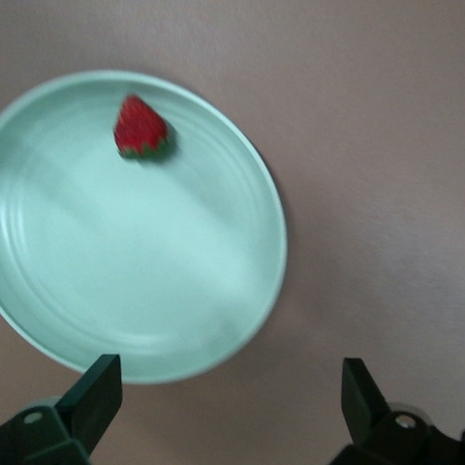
In the wrist-mounted camera's frame, is an up or a down shift needed to point at the red strawberry? Up
In the wrist-mounted camera's frame, is an up or a down shift needed to point at the mint-green plate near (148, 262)? Up
distance camera the mint-green plate 25.5cm
By how much should the gripper move forward to bring its tips level with the red strawberry? 5.7cm
Estimate the left/right move needed to align the gripper with the red strawberry. 5.5cm to the left
